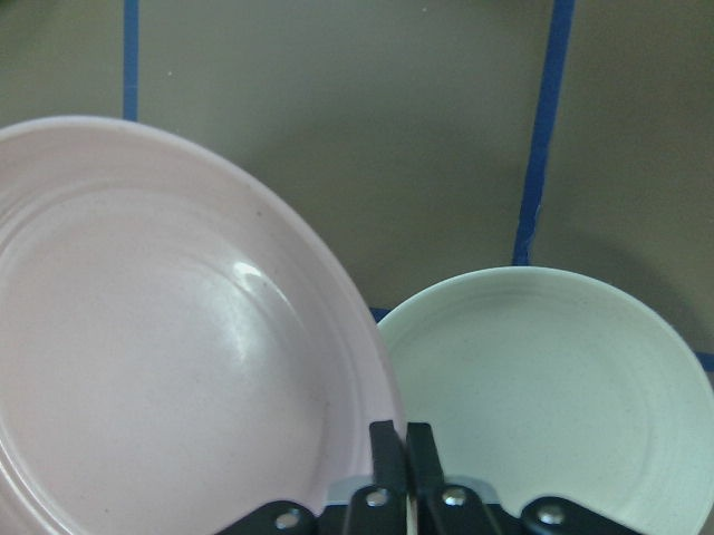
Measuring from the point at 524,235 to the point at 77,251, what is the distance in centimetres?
21.6

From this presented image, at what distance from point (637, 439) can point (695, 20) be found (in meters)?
0.216

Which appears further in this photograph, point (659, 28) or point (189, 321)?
point (659, 28)

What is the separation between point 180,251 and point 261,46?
18.1 centimetres

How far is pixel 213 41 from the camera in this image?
300 millimetres

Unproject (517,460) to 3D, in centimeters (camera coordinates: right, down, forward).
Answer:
(9.0, 10.9, 29.6)

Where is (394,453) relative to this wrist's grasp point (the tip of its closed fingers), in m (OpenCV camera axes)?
(-0.003, -0.009, -0.022)

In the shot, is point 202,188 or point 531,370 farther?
point 531,370

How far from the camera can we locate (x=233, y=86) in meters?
0.302

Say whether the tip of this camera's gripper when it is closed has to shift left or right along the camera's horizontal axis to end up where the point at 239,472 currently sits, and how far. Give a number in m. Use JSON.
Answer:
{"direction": "left", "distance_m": 0.052}

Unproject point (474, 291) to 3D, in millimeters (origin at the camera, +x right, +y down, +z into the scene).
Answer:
(59, 11, 268)

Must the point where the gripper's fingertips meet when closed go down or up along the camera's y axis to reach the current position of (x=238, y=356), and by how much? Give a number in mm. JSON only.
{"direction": "up", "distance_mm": 30}

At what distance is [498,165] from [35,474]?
9.76 inches

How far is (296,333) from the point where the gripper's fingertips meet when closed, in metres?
0.049

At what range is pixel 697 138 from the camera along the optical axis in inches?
10.19

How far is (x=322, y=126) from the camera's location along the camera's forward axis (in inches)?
11.64

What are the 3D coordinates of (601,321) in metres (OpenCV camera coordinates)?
(0.124, 0.027, 0.265)

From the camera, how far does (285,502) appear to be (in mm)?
110

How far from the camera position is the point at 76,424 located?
17.3 centimetres

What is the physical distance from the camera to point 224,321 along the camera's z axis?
0.539 ft

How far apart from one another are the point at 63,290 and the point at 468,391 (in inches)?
8.36

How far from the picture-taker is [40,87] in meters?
0.327

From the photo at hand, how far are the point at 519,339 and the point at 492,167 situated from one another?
0.311 feet

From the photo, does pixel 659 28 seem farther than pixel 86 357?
Yes

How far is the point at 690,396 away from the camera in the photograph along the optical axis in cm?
25.8
